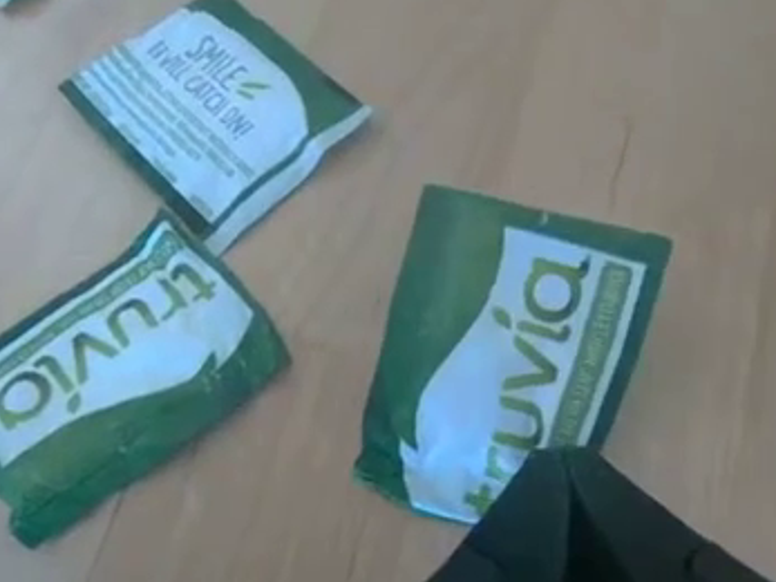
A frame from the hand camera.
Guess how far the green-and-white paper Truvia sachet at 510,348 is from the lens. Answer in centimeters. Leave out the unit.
11.3
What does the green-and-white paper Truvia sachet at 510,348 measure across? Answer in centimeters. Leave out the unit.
3.8
